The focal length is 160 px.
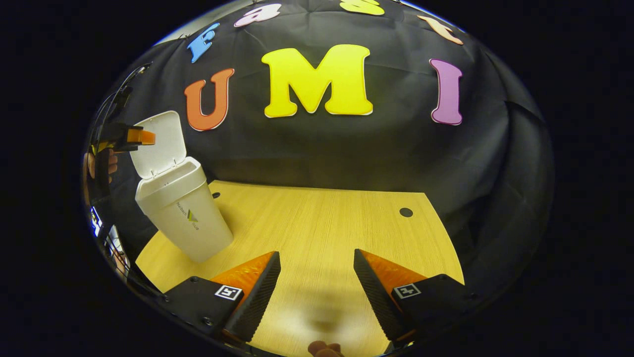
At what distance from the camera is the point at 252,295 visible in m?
0.069

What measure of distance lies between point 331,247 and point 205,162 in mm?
735

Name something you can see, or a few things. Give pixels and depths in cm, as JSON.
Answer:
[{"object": "bin", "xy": [185, 218], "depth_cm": 27.6}, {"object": "bare wooden table", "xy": [321, 228], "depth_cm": 48.8}]

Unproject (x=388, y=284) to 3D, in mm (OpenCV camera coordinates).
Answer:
(47, 78, 79)

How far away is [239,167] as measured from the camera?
65.3 cm

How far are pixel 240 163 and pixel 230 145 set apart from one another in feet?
0.342

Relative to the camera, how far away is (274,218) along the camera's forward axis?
0.532 metres

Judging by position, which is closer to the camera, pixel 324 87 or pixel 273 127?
pixel 324 87

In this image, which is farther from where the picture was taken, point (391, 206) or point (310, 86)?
point (391, 206)

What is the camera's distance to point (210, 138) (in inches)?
22.52

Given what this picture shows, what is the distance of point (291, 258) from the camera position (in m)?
0.388

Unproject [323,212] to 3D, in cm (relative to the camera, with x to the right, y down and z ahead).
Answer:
(2.0, 11.8, 55.7)

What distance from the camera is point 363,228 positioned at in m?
0.477

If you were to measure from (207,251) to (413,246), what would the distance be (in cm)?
62.4

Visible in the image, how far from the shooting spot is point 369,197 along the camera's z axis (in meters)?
0.620

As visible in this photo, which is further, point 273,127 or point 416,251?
point 273,127

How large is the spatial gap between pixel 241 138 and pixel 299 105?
277 millimetres

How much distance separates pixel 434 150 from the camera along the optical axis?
466 mm
